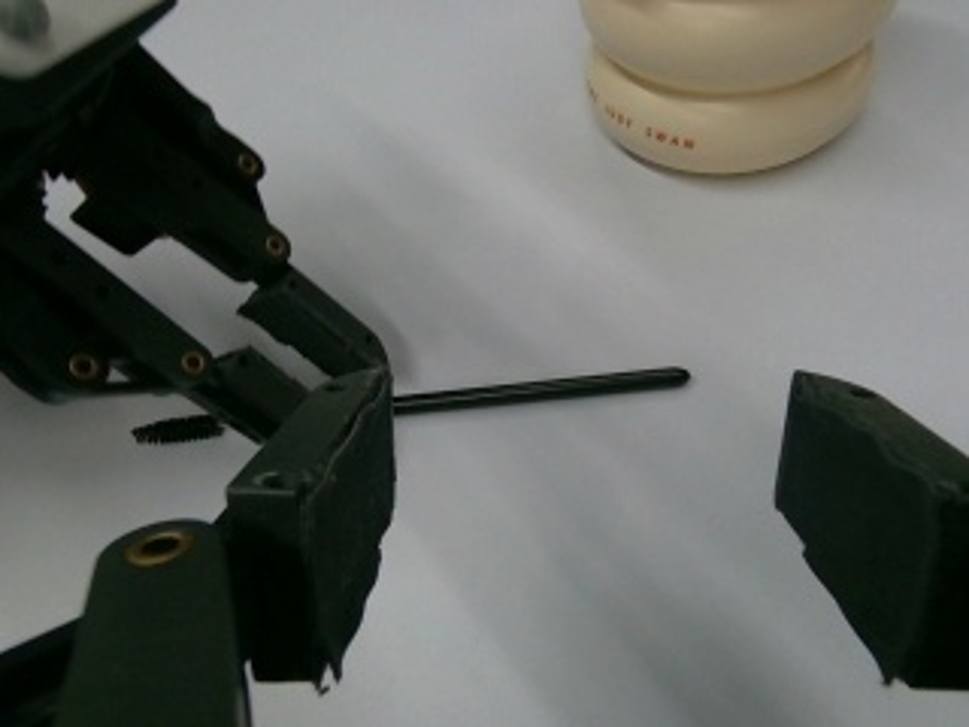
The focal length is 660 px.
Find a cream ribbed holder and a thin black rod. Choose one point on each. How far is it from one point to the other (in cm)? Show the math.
Cream ribbed holder: at (725, 80), depth ≈ 19.9 cm
Thin black rod: at (649, 380), depth ≈ 19.1 cm
Difference across the image ≈ 9.4 cm
Depth difference = 19.9 − 19.1 = 0.8 cm
Total distance = √(difference across the image² + depth difference²) = √(9.4² + 0.8²) = 9.4 cm
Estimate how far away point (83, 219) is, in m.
0.182
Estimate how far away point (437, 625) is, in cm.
16.5
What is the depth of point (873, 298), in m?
0.197
